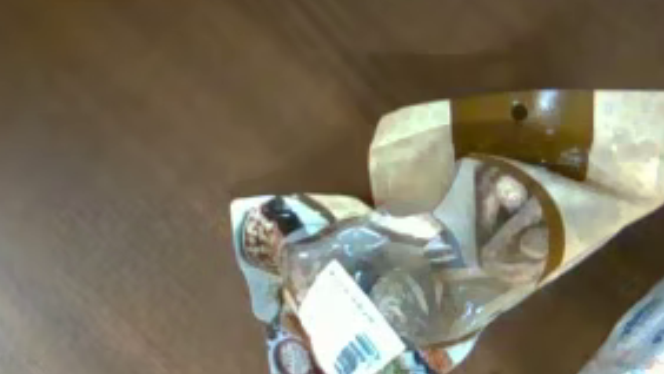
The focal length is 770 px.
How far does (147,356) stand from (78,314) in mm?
44

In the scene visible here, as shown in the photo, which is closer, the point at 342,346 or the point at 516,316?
the point at 342,346

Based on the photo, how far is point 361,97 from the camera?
42.2 cm

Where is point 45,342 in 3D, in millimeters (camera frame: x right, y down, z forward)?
(-155, 85, 397)

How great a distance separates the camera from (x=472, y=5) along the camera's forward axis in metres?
0.432

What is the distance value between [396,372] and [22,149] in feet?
0.786

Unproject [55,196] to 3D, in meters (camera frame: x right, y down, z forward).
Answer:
(-0.155, 0.005, 0.410)

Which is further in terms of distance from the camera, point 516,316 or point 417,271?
point 516,316

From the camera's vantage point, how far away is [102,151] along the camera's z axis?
0.415 meters

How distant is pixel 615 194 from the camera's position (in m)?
0.359

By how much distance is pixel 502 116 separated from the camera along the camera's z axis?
0.396m

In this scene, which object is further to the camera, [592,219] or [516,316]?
[516,316]

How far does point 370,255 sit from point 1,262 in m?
0.206

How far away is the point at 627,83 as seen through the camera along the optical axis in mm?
426

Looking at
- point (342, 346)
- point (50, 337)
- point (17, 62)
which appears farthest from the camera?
point (17, 62)

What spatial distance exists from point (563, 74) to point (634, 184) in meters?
0.093

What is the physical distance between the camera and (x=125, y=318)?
1.311 feet

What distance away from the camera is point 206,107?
1.379 ft

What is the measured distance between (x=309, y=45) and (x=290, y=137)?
0.053 metres

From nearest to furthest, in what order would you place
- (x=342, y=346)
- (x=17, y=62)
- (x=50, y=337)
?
(x=342, y=346) → (x=50, y=337) → (x=17, y=62)

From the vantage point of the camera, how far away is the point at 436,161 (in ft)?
1.277

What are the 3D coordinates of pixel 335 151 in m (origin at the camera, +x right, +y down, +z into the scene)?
(0.000, -0.019, 0.417)

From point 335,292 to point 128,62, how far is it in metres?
0.184
